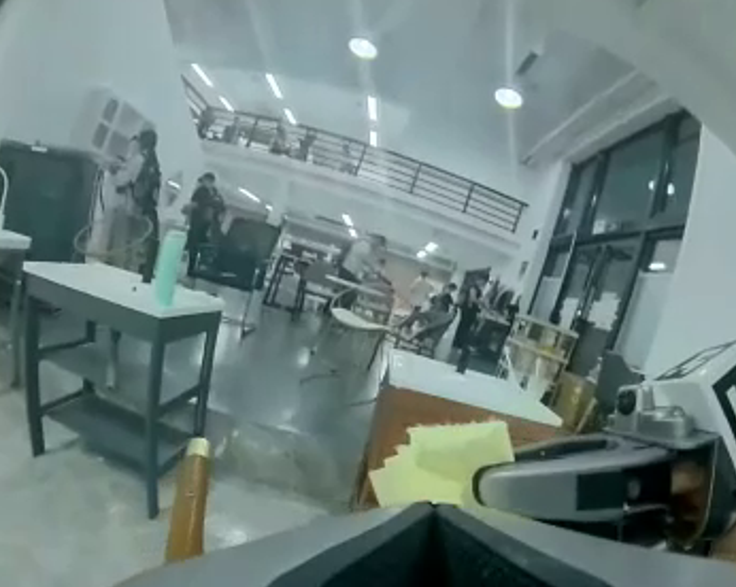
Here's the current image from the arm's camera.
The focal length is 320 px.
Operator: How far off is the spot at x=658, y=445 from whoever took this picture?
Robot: That's 11.8 centimeters.
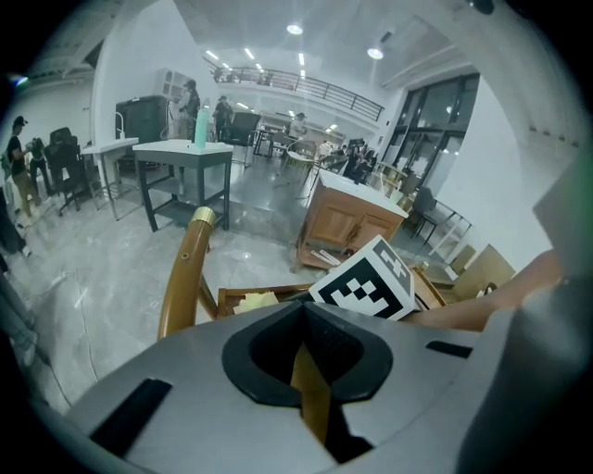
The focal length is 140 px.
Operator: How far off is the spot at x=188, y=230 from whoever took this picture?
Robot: That's 13.3 centimeters.
